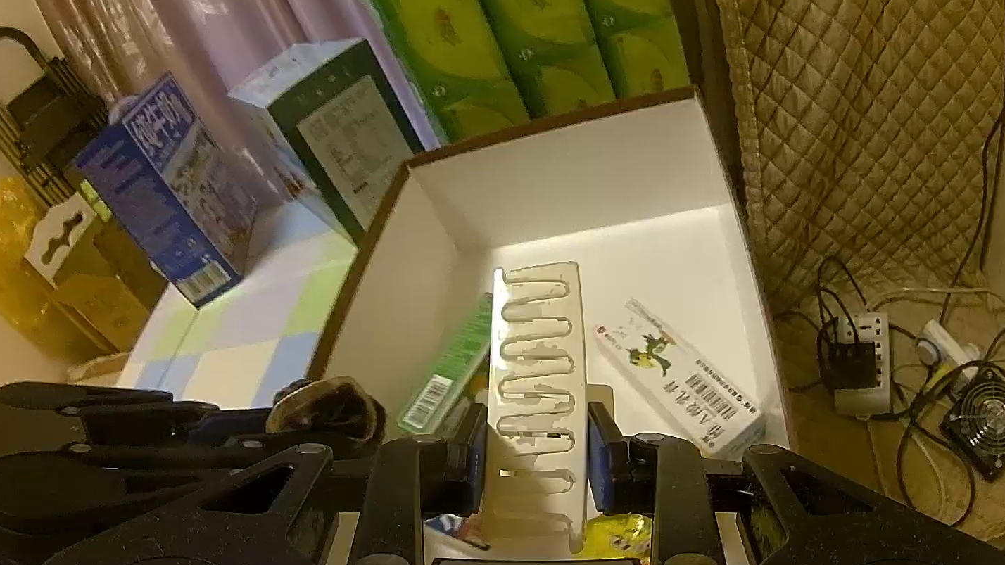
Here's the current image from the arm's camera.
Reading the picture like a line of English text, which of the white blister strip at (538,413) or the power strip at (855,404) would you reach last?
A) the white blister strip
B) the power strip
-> B) the power strip
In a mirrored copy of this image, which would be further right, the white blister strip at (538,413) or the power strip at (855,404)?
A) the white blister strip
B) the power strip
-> A) the white blister strip
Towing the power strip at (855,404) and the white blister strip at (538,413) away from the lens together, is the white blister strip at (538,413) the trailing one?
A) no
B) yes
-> B) yes
